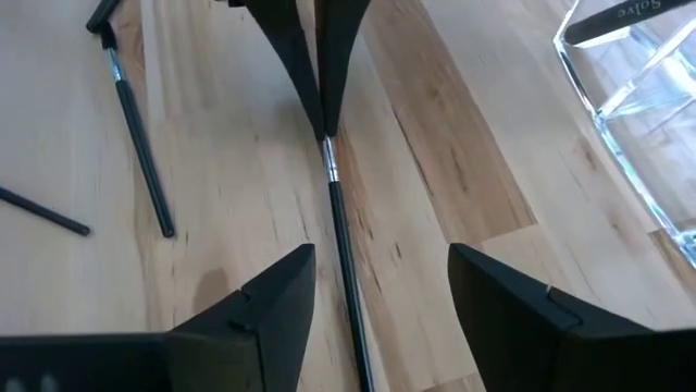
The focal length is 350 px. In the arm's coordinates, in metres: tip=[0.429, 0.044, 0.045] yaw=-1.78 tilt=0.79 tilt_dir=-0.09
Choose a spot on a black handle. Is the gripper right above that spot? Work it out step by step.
Black handle: at (134, 120)
Where the gripper would land: (392, 287)
Offset right in the image ≈ -0.140 m
Offset up in the image ≈ 0.090 m
Image right, in the arm's axes = (cos(yaw), sin(yaw)) = (cos(-1.78), sin(-1.78)) = (-0.208, -0.978)
Image up, in the arm's axes = (-sin(yaw), cos(yaw)) = (0.978, -0.208)
Move = offset right * image right + offset up * image up = -0.140 * (-0.208, -0.978) + 0.090 * (0.978, -0.208) = (0.117, 0.118) m
New position = tip + move = (0.429, 0.044) + (0.117, 0.118) = (0.546, 0.162) m
Length of the move = sqrt(0.117^2 + 0.118^2) = 0.166 m
Lined up (within 0.02 m)? 0.166 >= 0.02, so no
